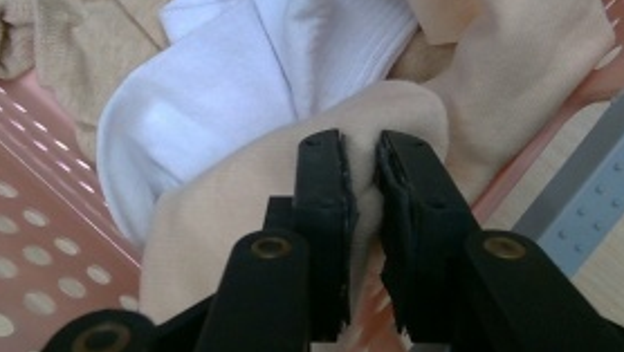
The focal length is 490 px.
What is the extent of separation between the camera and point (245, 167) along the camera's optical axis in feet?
0.39

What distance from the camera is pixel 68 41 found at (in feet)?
0.57

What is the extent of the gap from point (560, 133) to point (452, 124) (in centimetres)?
2.8

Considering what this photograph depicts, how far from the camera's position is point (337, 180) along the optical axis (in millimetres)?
85

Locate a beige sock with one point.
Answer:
[236, 209]

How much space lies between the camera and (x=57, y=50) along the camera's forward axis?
0.563 ft

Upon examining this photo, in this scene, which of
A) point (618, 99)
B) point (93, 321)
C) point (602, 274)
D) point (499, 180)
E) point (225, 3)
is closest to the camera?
point (93, 321)

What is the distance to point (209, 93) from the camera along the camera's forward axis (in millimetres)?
163

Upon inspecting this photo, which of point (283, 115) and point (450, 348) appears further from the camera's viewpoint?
point (283, 115)

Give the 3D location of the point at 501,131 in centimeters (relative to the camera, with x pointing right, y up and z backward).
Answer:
(5.2, 1.2, -13.3)

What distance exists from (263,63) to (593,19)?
96mm

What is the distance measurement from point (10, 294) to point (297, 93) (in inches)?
3.88

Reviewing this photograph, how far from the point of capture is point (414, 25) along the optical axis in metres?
0.17

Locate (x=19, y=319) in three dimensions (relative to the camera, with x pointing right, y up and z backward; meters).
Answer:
(-0.075, -0.037, -0.129)

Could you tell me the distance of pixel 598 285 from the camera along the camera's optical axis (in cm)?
18.0

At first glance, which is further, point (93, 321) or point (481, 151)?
point (481, 151)

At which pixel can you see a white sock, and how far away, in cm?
(225, 75), 15.9 cm

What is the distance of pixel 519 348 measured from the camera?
53mm

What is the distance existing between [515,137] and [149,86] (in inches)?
4.56
